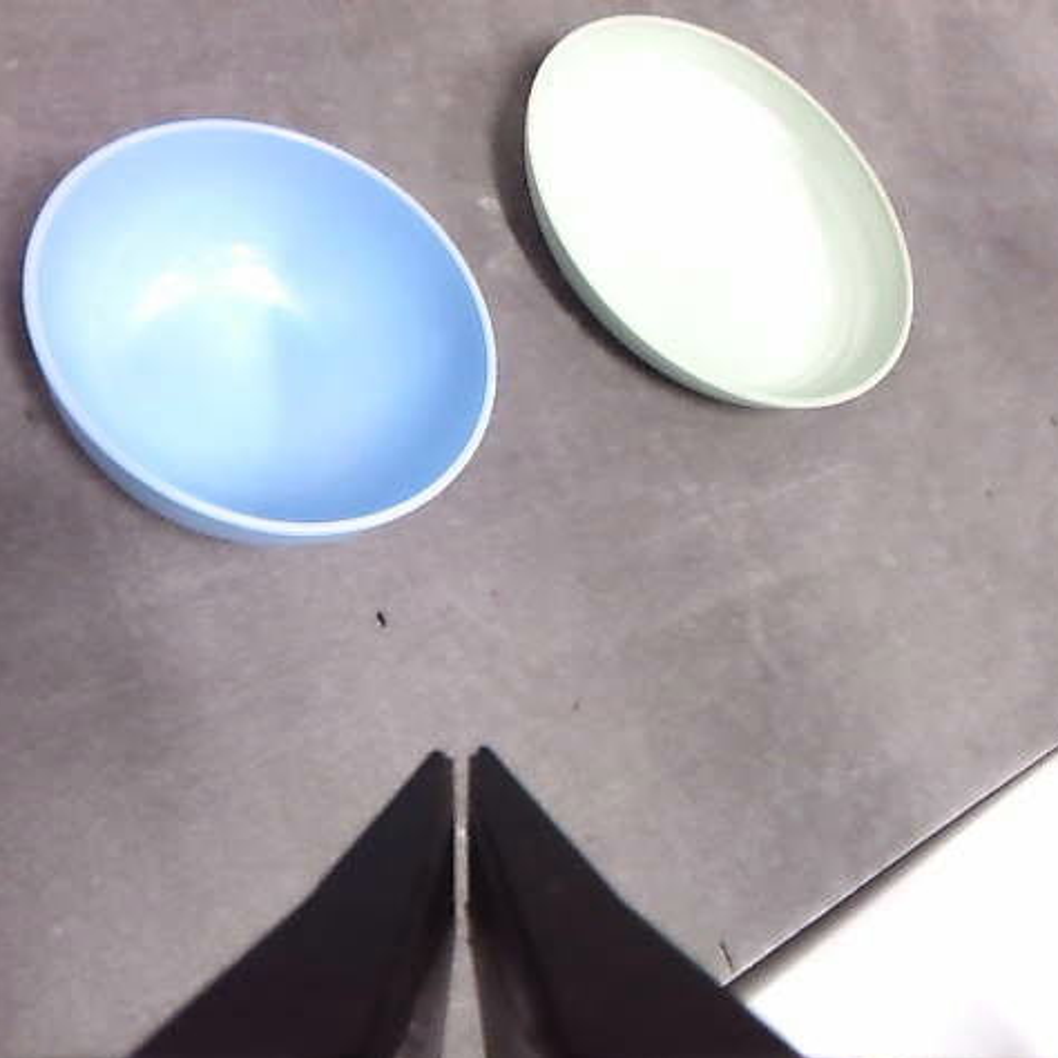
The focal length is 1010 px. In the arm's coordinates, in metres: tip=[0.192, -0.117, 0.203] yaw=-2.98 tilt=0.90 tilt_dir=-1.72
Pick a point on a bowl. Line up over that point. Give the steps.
Bowl: at (262, 333)
Spot straight below the gripper: (224, 942)
Error right in the picture ≈ -0.011 m, ignoring height (the point only appears right of the landing spot because of the viewpoint)
Error up in the picture ≈ 0.188 m
Picture right, in the arm's axes = (cos(yaw), sin(yaw)) = (cos(-2.98), sin(-2.98)) = (-0.987, -0.161)
Picture up, in the arm's axes = (-sin(yaw), cos(yaw)) = (0.161, -0.987)
Move = error right * picture right + error up * picture up = -0.011 * (-0.987, -0.161) + 0.188 * (0.161, -0.987) = (0.041, -0.184) m
Goal = tip + move = (0.192, -0.117) + (0.041, -0.184) = (0.233, -0.301) m
Distance to move = sqrt(0.041^2 + (-0.184)^2) = 0.189 m
Already lined up (within 0.02 m)? 0.189 >= 0.02, so no
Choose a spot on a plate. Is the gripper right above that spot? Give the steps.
Plate: at (715, 206)
Spot straight below the gripper: (224, 942)
Error right in the picture ≈ 0.191 m
Error up in the picture ≈ 0.325 m
Picture right, in the arm's axes = (cos(yaw), sin(yaw)) = (cos(-2.98), sin(-2.98)) = (-0.987, -0.161)
Picture up, in the arm's axes = (-sin(yaw), cos(yaw)) = (0.161, -0.987)
Move = error right * picture right + error up * picture up = 0.191 * (-0.987, -0.161) + 0.325 * (0.161, -0.987) = (-0.136, -0.352) m
Goal = tip + move = (0.192, -0.117) + (-0.136, -0.352) = (0.056, -0.469) m
Distance to move = sqrt((-0.136)^2 + (-0.352)^2) = 0.377 m
Lined up (within 0.02 m)? 0.377 >= 0.02, so no
